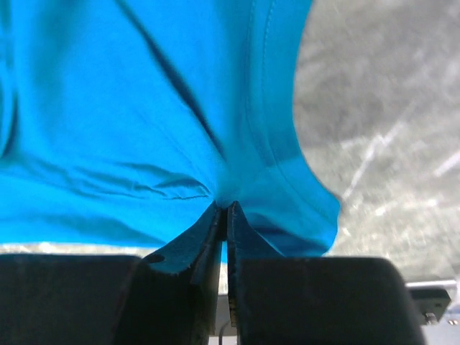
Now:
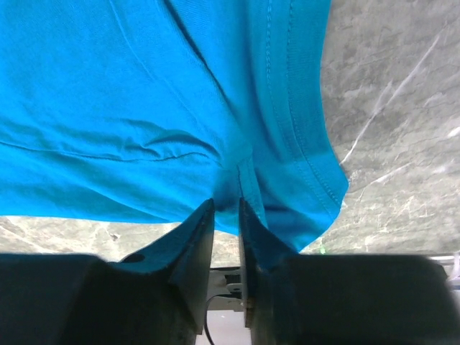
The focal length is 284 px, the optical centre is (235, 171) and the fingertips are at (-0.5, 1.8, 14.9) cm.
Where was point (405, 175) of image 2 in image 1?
[400, 208]
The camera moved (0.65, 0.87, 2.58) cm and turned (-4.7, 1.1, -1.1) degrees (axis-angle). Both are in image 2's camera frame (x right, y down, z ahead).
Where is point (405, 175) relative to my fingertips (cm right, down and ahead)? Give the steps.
Match in image 1: (400, 208)
Lens distortion: small
Corrected for the turn = (400, 208) rotated by (4.7, -1.1, 1.1) degrees = (391, 187)
Disparity in x = 391 - 405 = -14 px
Pixels from centre = 391 - 235 = 156 px
Depth = (focal length × move right - pixels from centre × move ahead) / disparity = (284 × 0.65 - 156 × 2.58) / (-14) = (184.6 - 402.48) / (-14) = -217.88 / (-14) = 15.6 cm
Right of the camera = (x - centre x) × depth / focal length = (405 - 235) × 15.6 / 284 = 9.3 cm
Down from the camera = (y - centre y) × depth / focal length = (175 - 171) × 15.6 / 284 = 0.2 cm
Offset = (right, down, depth) - fingertips = (9.3, 0.2, 15.6) - (-0.5, 1.8, 14.9) = (9.8, -1.6, 0.7) cm
Would closing now pinch that exact spot? no
